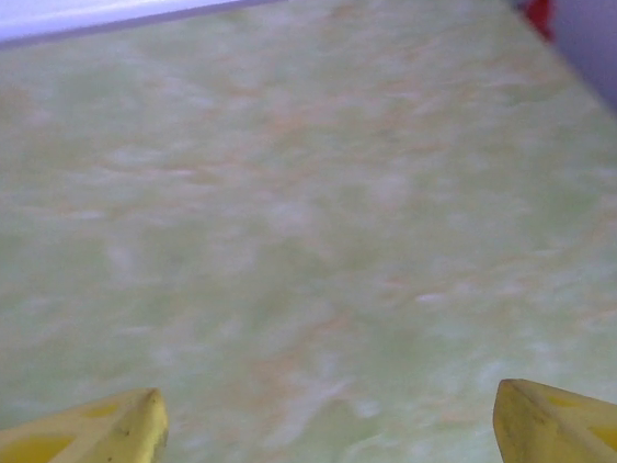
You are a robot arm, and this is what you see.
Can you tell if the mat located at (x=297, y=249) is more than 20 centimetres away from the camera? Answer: yes
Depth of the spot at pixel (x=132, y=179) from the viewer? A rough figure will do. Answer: Roughly 33 centimetres from the viewpoint.
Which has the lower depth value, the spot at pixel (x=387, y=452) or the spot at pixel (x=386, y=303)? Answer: The spot at pixel (x=387, y=452), by the look of it.
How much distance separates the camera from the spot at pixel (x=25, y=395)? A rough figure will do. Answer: Roughly 24 centimetres.
